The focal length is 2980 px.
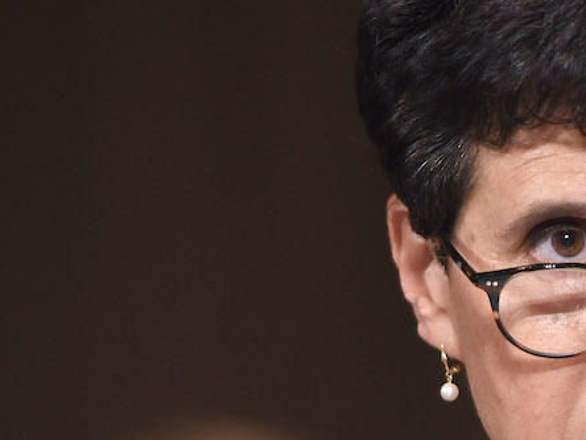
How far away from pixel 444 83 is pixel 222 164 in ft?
11.9

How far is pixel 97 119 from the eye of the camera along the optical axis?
6445 millimetres

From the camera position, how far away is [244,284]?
651cm

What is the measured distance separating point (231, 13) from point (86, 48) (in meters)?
0.32

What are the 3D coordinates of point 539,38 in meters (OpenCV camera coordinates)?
(0.23, -0.17, 2.73)

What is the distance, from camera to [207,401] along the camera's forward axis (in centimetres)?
642

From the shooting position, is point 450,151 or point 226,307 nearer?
point 450,151

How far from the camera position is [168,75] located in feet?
21.2

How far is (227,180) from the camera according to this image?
6.52 meters

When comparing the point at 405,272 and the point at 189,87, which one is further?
the point at 189,87

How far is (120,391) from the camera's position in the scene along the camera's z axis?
6386mm

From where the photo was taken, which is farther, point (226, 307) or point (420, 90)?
point (226, 307)

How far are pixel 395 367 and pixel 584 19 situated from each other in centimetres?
385

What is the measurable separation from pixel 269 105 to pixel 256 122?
47mm

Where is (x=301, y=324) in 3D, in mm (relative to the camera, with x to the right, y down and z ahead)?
(19, 227, 6507)

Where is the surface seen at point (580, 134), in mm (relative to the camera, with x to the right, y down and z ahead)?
(266, -80, 2756)

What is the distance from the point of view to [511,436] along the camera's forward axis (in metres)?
2.94

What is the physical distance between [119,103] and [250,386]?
672mm

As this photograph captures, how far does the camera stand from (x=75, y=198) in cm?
642

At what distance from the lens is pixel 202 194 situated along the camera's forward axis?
6.50m

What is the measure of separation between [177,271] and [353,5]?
697mm
